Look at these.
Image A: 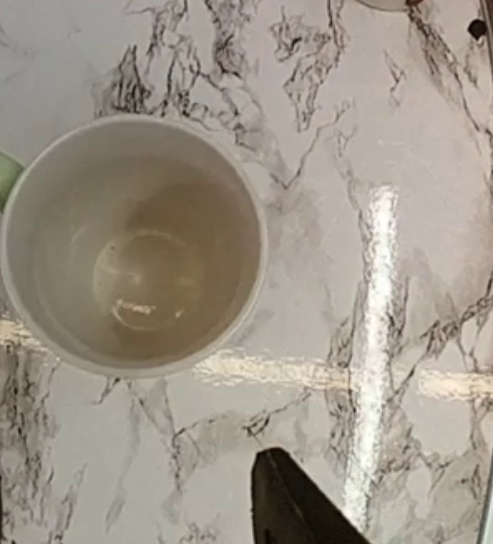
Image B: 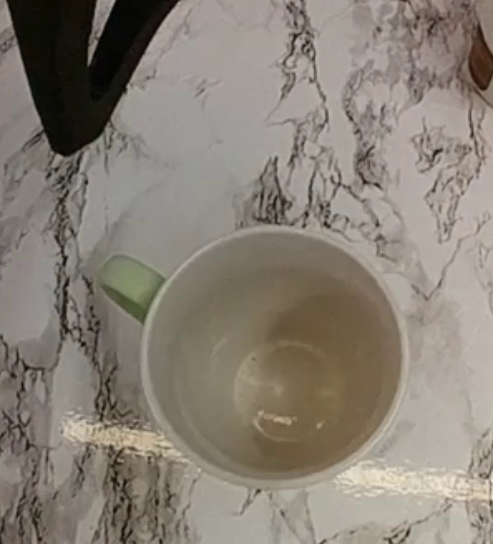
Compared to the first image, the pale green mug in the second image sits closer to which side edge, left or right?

right

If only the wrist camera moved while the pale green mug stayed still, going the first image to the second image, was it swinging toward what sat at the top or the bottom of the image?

the top

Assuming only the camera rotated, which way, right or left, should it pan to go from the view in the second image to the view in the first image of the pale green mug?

right

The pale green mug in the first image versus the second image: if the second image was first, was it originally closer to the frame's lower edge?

yes

